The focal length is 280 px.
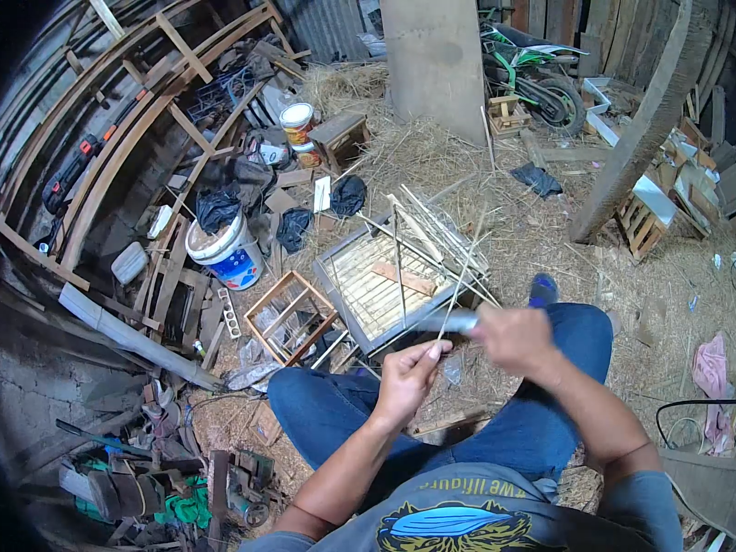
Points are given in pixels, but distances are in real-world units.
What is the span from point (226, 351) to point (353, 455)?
43.39 inches

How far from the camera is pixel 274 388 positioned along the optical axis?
560mm

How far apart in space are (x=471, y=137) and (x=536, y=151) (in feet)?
1.180

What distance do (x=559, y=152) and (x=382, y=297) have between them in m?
1.312

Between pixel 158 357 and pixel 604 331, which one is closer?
pixel 604 331

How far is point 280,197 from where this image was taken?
4.889ft

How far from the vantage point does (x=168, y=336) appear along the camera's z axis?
129.6cm

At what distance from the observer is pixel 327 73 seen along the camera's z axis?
1.600 meters

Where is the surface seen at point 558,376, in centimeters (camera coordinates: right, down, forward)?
(24.8, 13.3, 29.4)

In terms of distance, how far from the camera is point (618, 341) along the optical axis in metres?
0.731

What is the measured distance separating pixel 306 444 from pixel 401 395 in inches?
12.07

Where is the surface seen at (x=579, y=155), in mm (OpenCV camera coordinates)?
(1141, -683, 1132)

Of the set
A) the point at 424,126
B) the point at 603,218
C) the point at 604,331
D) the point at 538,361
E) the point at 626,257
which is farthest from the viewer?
the point at 424,126

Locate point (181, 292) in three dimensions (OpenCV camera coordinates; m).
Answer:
(-1.019, 0.081, 1.300)

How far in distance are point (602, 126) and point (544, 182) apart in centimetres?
67.4

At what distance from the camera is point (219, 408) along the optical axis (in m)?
0.990

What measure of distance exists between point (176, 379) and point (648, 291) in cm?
227.3

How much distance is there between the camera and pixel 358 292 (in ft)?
2.568

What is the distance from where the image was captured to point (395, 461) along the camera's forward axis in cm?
53.4

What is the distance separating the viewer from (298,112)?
1.286 m

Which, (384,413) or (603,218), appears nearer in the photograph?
(384,413)

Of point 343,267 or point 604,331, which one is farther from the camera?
point 343,267

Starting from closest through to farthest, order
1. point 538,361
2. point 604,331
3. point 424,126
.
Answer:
point 538,361
point 604,331
point 424,126
